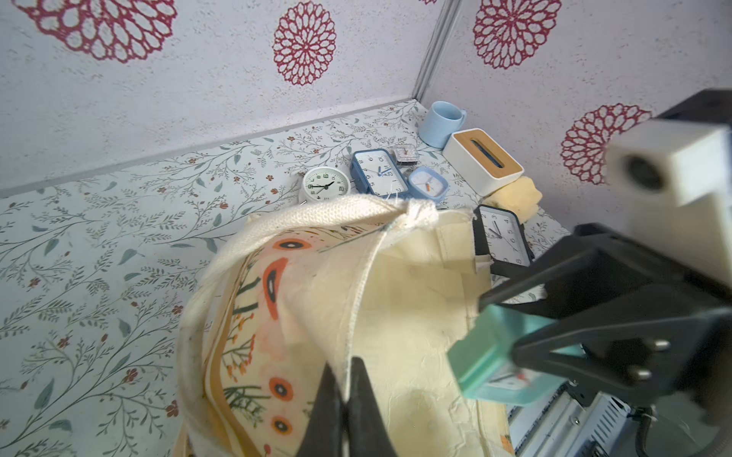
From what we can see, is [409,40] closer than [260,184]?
No

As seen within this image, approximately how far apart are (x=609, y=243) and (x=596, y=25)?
25.37 inches

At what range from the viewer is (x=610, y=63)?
533mm

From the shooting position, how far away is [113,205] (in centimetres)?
47.1

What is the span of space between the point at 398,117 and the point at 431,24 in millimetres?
265

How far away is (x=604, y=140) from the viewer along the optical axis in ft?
1.909

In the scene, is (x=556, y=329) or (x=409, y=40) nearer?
(x=556, y=329)

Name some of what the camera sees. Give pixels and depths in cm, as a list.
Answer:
- mint-green alarm clock (487, 356): 15.5 cm

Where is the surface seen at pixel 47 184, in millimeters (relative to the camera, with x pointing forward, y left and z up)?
(474, 559, 72)

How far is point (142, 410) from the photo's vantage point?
321 mm

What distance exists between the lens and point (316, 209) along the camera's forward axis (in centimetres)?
14.3

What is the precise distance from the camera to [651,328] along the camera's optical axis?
0.118 metres

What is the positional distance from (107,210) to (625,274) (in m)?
0.677

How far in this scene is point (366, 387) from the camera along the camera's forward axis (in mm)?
76

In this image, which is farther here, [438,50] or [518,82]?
[438,50]

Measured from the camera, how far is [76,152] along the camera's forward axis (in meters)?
0.484

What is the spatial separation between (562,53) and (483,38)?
0.670ft

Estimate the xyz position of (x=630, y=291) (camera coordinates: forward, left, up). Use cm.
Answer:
(14.3, -15.8, -3.4)
